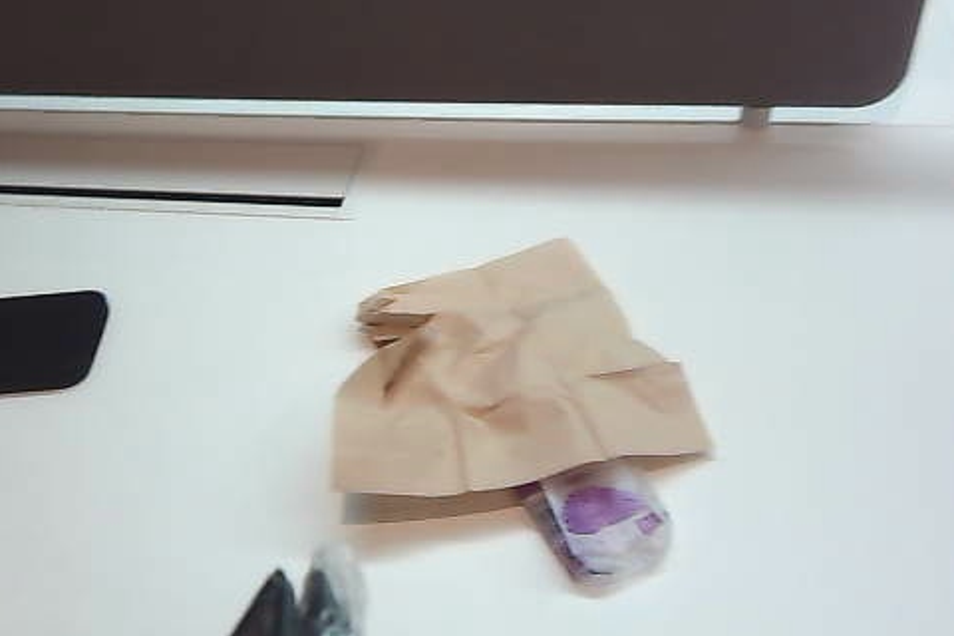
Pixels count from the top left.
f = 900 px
<question>In this picture, the paper wrapper seen at (507, 378) is left of the gripper or right?
a. left
b. right</question>
<answer>b</answer>
<question>Please estimate how far the paper wrapper seen at (507, 378) lies ahead of the gripper tips along its pointing axis.
a. 17 cm
b. 32 cm</question>
<answer>b</answer>
